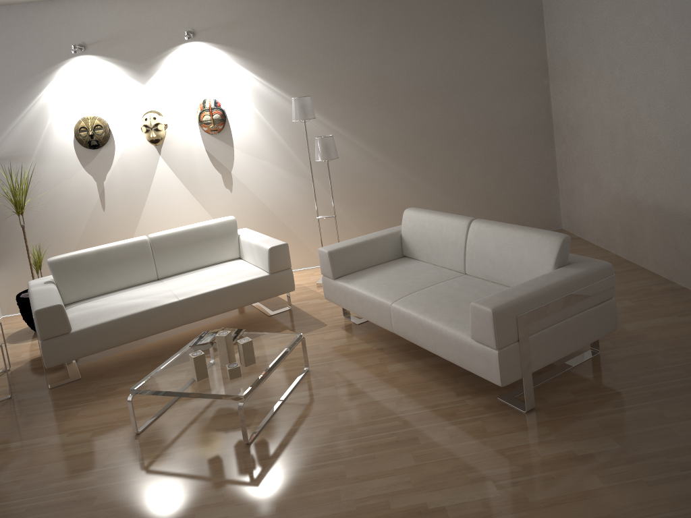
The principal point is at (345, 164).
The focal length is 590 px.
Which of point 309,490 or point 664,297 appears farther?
point 664,297

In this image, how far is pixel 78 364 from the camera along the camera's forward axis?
4.20 metres

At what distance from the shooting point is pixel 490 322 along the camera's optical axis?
278 cm

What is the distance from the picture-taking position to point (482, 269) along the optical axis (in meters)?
3.68

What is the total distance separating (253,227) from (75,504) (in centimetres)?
316

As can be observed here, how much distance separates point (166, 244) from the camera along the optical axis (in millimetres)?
4716

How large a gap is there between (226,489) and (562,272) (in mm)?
1949

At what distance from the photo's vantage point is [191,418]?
3270 mm

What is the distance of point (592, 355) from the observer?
11.1 ft

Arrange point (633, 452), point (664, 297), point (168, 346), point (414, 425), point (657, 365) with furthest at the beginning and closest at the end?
1. point (168, 346)
2. point (664, 297)
3. point (657, 365)
4. point (414, 425)
5. point (633, 452)

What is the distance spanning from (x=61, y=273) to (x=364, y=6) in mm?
3431

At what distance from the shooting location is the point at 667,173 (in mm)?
4159

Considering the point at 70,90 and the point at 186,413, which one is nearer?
the point at 186,413

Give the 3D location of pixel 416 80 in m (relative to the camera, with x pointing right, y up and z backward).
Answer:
(0.68, 0.81, -5.67)

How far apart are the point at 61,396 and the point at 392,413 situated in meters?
2.16

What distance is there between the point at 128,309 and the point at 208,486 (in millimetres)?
1695

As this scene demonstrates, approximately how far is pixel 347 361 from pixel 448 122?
2807mm

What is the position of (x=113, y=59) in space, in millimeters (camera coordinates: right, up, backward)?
(-2105, 958, -5367)

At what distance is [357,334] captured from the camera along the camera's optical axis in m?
4.09

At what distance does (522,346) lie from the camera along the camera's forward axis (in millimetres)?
2856

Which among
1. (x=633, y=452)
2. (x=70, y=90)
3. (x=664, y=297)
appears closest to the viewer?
(x=633, y=452)

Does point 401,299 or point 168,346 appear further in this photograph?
point 168,346

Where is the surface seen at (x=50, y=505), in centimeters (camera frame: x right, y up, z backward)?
(-133, -155, -268)
